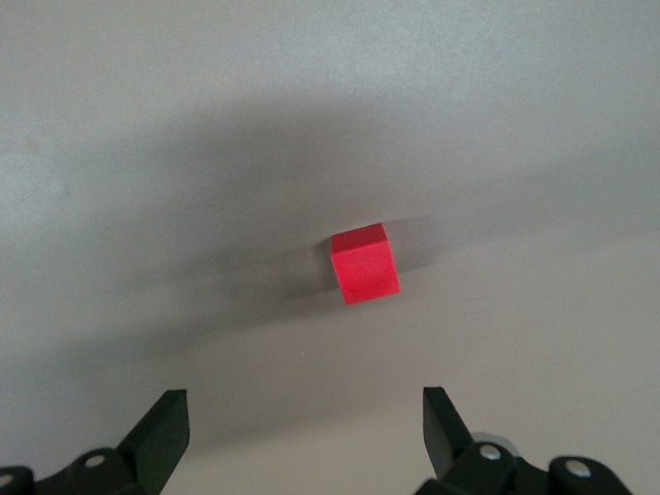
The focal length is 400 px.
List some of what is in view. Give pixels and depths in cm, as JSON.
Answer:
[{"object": "red cube", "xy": [365, 263], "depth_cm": 24.0}]

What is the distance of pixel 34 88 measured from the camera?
237 millimetres

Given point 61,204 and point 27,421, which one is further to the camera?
point 27,421

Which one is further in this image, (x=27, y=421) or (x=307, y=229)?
(x=27, y=421)

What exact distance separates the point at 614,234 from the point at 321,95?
0.214 m

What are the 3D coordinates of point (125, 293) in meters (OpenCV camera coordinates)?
(-0.149, 0.032, 0.285)

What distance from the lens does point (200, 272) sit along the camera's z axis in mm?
279

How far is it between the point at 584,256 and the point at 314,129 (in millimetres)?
202

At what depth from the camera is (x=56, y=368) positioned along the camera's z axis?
308 millimetres

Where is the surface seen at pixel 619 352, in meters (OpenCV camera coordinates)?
(0.216, 0.078, 0.298)

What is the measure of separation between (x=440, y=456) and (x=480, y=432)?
0.783ft

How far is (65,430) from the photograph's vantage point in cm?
33.0

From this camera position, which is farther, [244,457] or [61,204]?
[244,457]

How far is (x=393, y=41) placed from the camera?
227 millimetres

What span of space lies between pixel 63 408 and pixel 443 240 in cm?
32.9

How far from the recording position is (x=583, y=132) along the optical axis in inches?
9.56

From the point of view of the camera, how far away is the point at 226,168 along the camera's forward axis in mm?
254

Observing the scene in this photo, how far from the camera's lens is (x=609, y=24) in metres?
0.222
